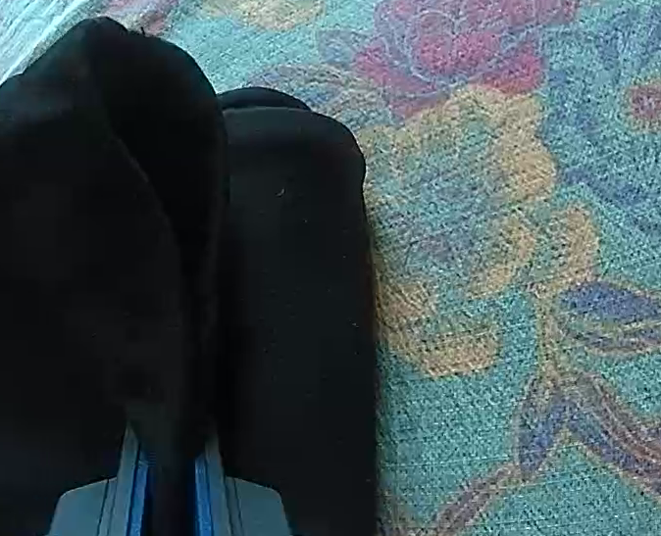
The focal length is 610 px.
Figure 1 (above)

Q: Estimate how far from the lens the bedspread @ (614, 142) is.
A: about 145 millimeters
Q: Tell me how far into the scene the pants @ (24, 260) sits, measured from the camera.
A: about 144 millimeters
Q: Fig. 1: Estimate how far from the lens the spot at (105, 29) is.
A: about 124 millimeters
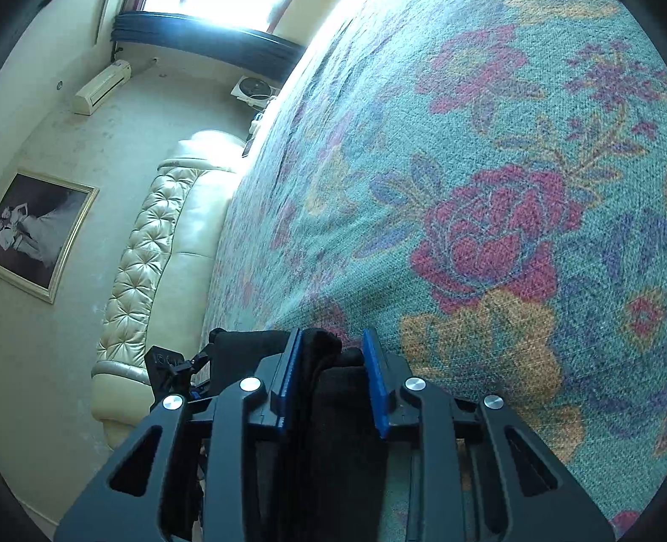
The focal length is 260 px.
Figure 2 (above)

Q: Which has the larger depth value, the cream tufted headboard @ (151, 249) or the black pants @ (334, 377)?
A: the cream tufted headboard
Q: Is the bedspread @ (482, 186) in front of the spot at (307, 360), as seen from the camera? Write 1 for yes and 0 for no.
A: 1
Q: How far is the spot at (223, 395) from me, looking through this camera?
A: about 69 millimeters
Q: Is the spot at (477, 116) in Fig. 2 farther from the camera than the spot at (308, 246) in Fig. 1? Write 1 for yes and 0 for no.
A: 0
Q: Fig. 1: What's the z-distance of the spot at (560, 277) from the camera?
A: about 144 millimeters
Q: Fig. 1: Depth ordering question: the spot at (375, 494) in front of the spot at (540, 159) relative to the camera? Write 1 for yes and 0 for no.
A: 1
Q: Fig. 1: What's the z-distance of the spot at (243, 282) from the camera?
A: about 139 millimeters
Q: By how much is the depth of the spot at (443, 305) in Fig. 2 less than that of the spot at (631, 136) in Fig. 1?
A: 53 millimeters
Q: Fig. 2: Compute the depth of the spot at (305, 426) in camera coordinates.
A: about 92 millimeters
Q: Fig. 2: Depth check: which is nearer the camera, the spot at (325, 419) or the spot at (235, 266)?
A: the spot at (325, 419)
